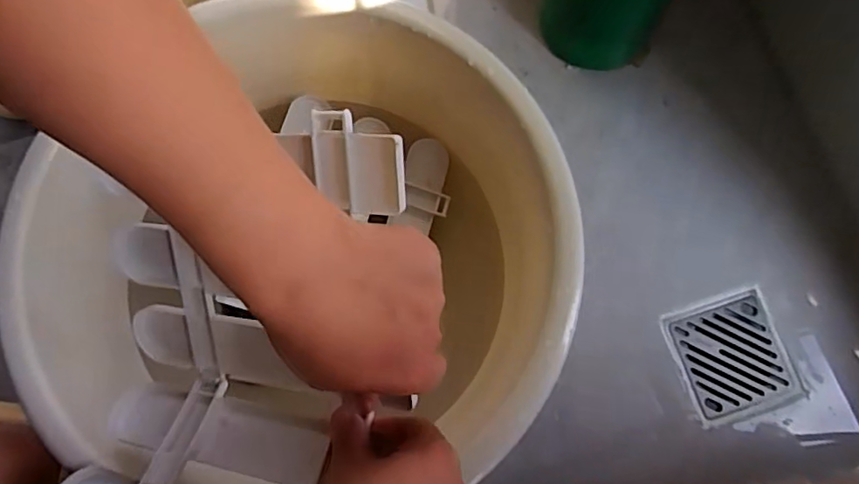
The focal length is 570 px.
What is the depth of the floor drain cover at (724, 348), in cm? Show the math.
Edges: (705, 302), (757, 414)
True size ~ 11.6 cm
Size in the image = sqrt((757 - 705)**2 + (414 - 302)**2) = 123 px
Distance = focal length * true size / size in the image = 570 * 11.6 / 123 = 53.8 cm
